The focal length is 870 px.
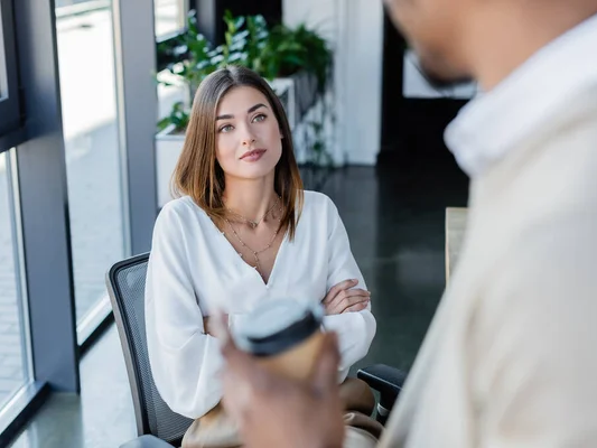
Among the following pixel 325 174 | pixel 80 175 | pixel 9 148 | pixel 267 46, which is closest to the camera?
pixel 9 148

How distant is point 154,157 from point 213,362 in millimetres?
2765

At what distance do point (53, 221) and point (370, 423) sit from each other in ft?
6.22

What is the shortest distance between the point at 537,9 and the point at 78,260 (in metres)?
3.95

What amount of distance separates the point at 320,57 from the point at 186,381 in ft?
17.1

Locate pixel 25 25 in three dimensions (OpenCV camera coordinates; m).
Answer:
(-0.99, -0.72, 3.15)

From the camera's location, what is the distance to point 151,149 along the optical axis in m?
4.48

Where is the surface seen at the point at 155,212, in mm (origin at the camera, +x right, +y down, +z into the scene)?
(-756, -62, 4572)

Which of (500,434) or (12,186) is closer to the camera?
(500,434)

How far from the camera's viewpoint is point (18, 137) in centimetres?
313

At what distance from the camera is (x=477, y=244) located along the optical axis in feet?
1.68

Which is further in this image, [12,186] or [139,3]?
[139,3]

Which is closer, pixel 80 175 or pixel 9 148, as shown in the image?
pixel 9 148

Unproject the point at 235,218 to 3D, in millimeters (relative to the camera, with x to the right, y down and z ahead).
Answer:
(-153, -12, 2113)

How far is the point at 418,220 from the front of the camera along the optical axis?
600 cm

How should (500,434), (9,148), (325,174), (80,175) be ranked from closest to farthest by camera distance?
1. (500,434)
2. (9,148)
3. (80,175)
4. (325,174)

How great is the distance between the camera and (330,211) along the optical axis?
7.11 feet

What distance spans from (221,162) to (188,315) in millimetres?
425

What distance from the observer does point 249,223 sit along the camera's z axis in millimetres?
2132

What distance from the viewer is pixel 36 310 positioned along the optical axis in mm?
3450

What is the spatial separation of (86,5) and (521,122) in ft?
12.8

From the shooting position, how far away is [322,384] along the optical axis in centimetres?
63

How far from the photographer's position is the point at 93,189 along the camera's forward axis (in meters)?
4.45
